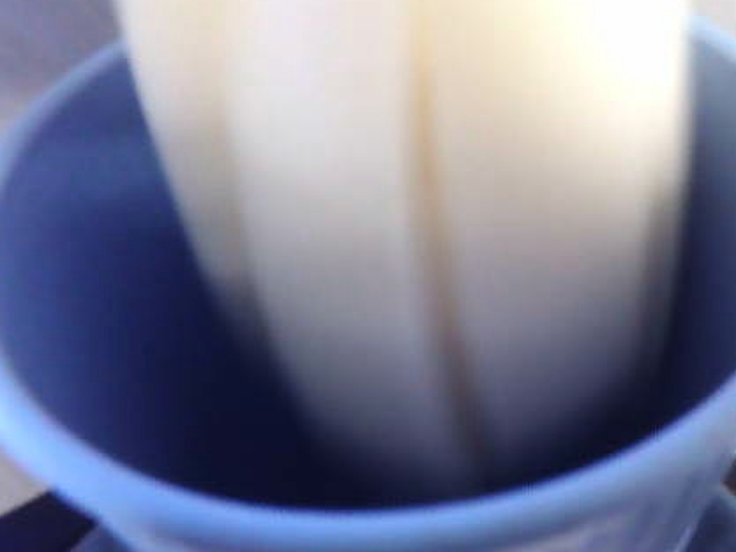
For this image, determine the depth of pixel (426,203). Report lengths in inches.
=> 4.4
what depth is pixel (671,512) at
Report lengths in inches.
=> 2.7
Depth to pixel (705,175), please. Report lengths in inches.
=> 3.6
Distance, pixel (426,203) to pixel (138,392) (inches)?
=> 1.8
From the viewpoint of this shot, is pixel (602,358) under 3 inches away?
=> no
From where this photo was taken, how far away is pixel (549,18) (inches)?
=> 4.2
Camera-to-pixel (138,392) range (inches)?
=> 3.9
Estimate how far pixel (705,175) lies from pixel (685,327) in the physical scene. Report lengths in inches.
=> 0.9
